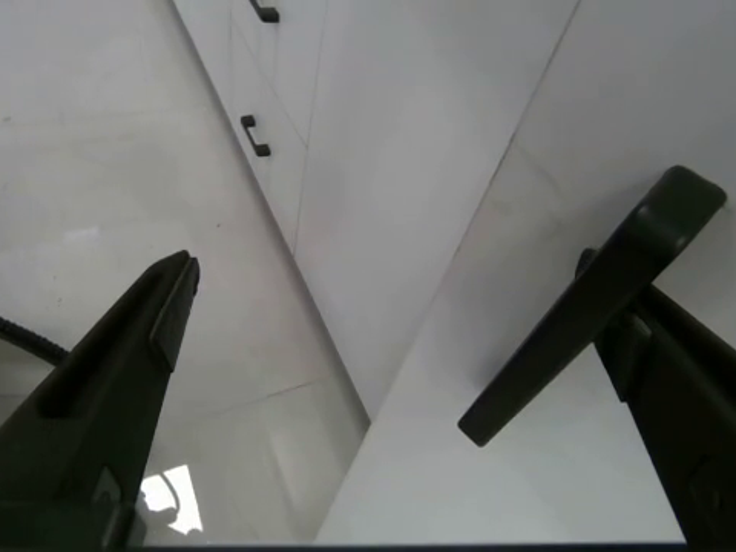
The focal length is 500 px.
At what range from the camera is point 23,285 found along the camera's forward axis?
791 mm

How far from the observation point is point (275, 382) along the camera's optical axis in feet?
2.637

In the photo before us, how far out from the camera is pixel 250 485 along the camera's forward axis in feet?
2.353

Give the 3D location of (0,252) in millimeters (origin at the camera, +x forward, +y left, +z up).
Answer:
(804, 617, 40)

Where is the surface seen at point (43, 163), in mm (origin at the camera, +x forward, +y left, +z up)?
(889, 600, 208)

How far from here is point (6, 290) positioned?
78.2cm

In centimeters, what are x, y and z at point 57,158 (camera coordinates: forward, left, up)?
(90.1, 58.1, 21.9)

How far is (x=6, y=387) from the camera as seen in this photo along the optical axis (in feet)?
1.559

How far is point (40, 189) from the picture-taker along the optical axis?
0.866 m

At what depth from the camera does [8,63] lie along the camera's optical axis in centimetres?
99.0

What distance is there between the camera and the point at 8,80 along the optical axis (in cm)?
96.7

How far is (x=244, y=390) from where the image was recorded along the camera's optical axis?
78.7cm
